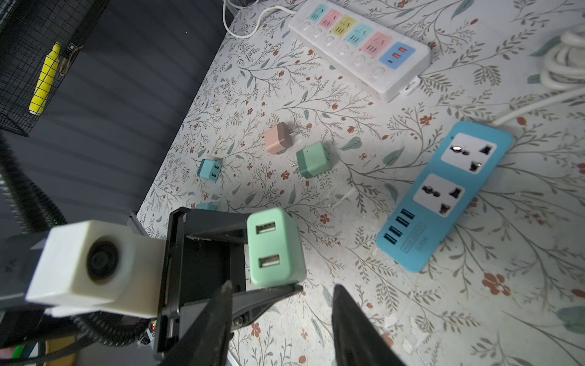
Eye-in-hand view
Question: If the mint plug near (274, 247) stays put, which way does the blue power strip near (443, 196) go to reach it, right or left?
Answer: left

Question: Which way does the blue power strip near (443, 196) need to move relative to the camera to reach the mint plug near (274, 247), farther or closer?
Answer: closer

